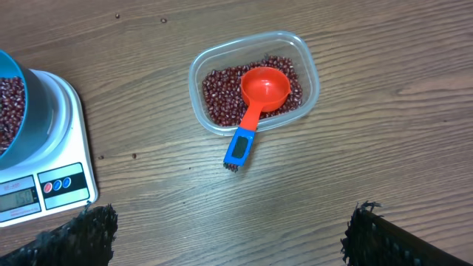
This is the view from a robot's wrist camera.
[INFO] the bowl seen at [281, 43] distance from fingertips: 28cm
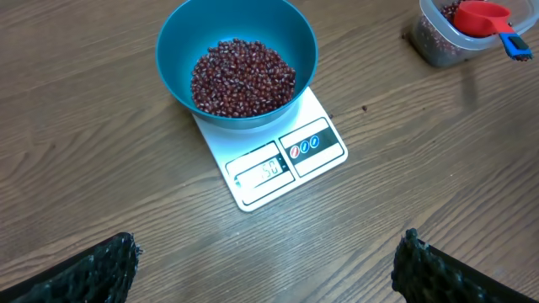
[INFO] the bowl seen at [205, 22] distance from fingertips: 31cm
